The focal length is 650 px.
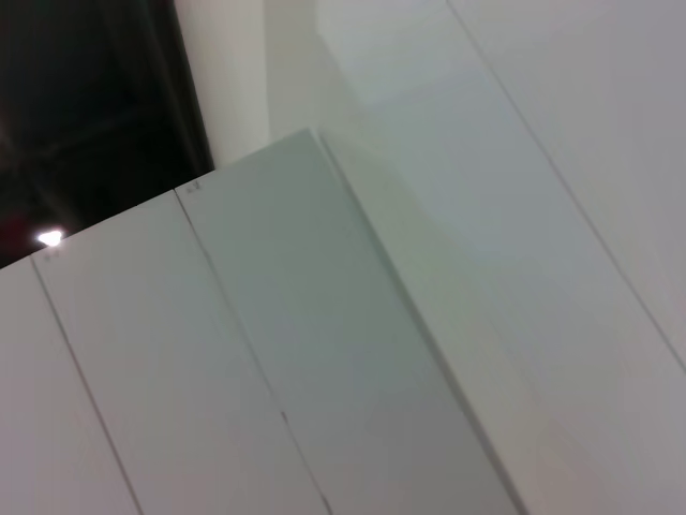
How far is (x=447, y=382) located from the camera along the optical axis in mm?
1487

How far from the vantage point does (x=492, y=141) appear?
2.627 ft

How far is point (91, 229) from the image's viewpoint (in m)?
1.600

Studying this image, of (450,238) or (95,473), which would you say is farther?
(95,473)

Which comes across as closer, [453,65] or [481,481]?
[453,65]

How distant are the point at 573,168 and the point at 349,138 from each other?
0.792 m

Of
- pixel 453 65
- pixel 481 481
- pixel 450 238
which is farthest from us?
pixel 481 481

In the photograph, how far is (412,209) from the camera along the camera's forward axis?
1193 mm

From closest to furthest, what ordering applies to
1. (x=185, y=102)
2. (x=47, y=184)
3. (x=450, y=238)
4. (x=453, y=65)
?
(x=453, y=65) < (x=450, y=238) < (x=185, y=102) < (x=47, y=184)

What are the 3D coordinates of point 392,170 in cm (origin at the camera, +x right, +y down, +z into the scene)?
(8.0, -16.9, 121.5)

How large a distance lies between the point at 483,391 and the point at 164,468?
2.383 feet

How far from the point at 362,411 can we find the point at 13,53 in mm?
3341

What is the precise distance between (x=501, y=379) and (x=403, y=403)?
1.242ft

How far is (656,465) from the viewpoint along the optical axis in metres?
0.788

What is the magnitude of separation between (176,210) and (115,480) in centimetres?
63.5

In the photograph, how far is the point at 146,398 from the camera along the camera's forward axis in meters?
1.492

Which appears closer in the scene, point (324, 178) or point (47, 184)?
point (324, 178)

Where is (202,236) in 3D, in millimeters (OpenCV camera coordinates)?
(-362, -58, 1590)

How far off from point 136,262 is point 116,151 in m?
3.306

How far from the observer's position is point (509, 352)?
1.052 metres

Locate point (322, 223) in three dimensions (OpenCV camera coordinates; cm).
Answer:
(-6.9, -9.0, 159.2)

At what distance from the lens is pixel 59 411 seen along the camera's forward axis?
4.864 feet

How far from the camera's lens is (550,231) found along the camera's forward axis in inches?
30.38
